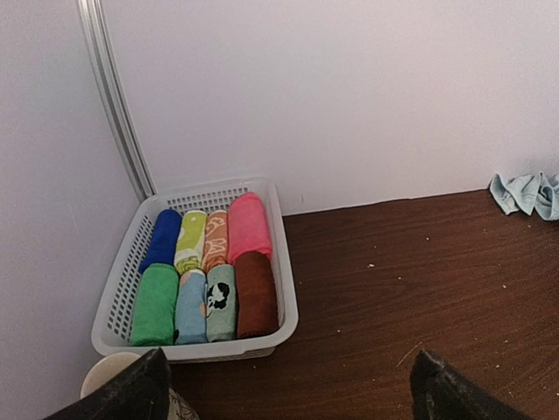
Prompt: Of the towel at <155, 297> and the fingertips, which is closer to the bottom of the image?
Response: the fingertips

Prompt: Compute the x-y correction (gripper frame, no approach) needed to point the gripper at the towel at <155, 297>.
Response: left: 19.3 centimetres, then down: 17.6 centimetres

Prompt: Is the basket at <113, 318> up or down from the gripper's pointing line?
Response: down

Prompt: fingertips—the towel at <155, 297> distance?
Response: 35.4 centimetres

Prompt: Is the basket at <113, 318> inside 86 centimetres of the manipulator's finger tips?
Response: yes

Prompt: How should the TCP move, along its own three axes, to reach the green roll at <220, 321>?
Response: left: 8.9 centimetres, then down: 18.0 centimetres, then forward: 20.6 centimetres

